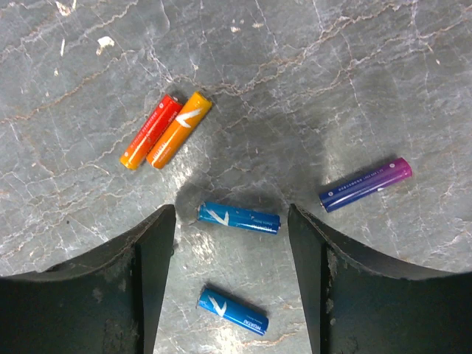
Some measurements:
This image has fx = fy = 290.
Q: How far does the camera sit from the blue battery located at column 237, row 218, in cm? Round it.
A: 15 cm
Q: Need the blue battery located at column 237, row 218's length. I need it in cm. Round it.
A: 4 cm
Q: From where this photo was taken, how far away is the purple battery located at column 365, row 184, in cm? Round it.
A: 14 cm
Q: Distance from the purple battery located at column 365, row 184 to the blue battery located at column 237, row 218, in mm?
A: 64 mm
